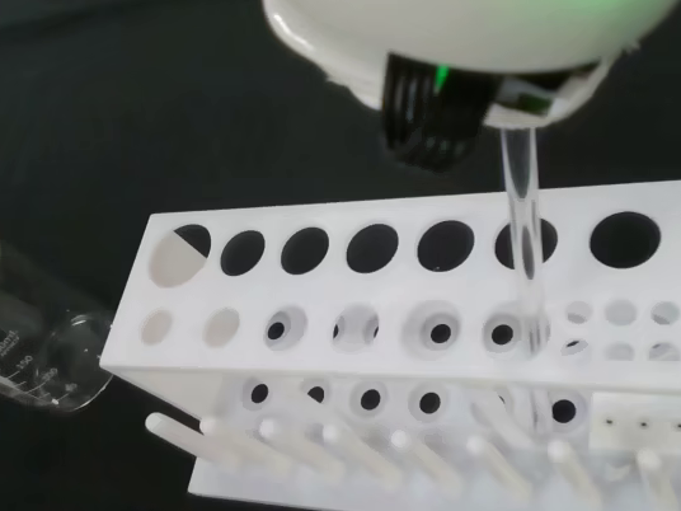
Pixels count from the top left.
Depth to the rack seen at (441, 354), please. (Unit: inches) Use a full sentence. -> From where the picture was taken, the rack seen at (441, 354) is about 10.3 inches away.
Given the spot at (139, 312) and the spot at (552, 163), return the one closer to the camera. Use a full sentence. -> Of the spot at (139, 312) and the spot at (552, 163), the shallower in depth is the spot at (139, 312).
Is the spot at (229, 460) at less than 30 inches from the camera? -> Yes.
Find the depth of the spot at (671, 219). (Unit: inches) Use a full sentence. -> As far as I can tell, the spot at (671, 219) is 9.8 inches from the camera.
